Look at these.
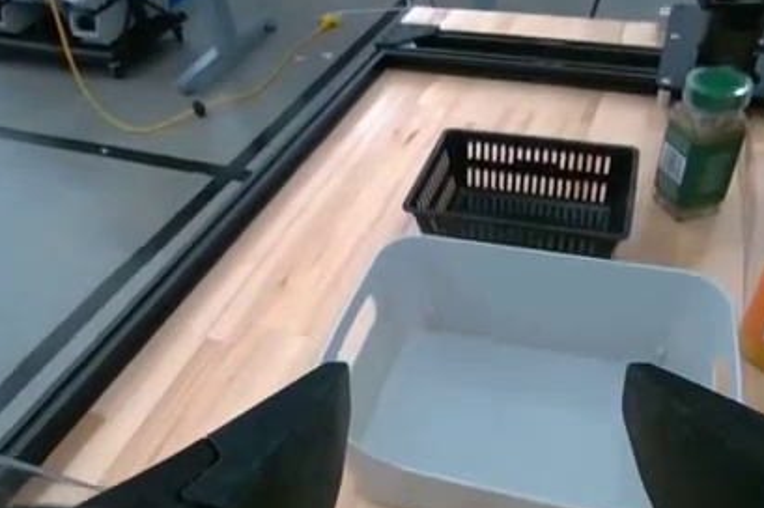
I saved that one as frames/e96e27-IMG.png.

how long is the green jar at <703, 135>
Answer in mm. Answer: 112
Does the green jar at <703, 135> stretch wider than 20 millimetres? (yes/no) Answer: Yes
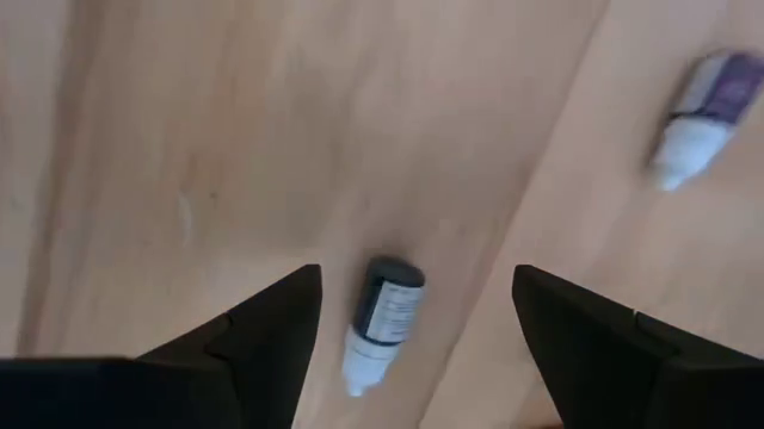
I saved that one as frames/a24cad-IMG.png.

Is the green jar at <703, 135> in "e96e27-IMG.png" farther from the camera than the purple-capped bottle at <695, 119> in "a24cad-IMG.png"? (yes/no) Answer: Yes
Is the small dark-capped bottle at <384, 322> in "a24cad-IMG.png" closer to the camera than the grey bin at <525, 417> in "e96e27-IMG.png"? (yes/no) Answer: Yes
